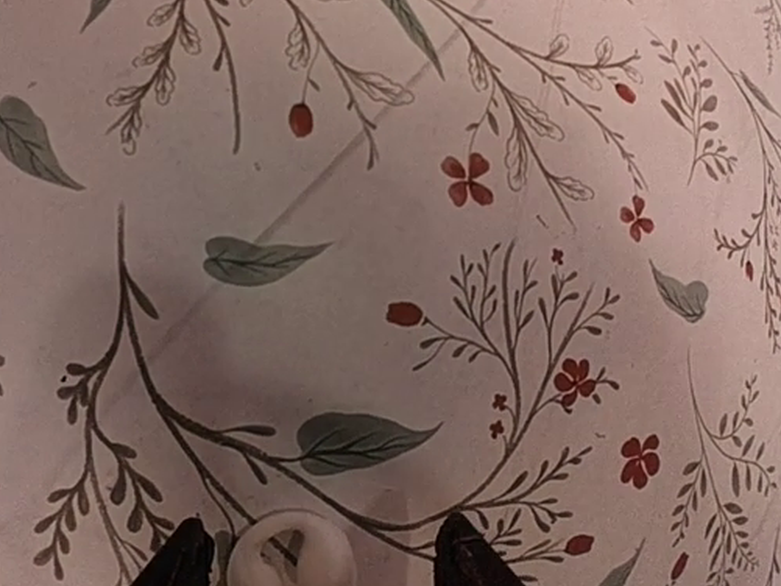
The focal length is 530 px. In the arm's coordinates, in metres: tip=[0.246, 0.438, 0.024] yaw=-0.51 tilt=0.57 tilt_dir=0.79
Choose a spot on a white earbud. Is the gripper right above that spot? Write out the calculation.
White earbud: at (325, 566)
Where the gripper would land: (310, 513)
Error right in the picture ≈ 0.003 m
Error up in the picture ≈ -0.014 m
Picture right, in the arm's axes = (cos(yaw), sin(yaw)) = (cos(-0.51), sin(-0.51)) = (0.873, -0.488)
Picture up, in the arm's axes = (-sin(yaw), cos(yaw)) = (0.488, 0.873)
Move = error right × picture right + error up × picture up = 0.003 × (0.873, -0.488) + (-0.014) × (0.488, 0.873) = (-0.004, -0.014) m
New position = tip + move = (0.246, 0.438) + (-0.004, -0.014) = (0.242, 0.424) m
Length of the move = √((-0.004)² + (-0.014)²) = 0.015 m
Lined up (within 0.02 m)? 0.015 < 0.02, so yes
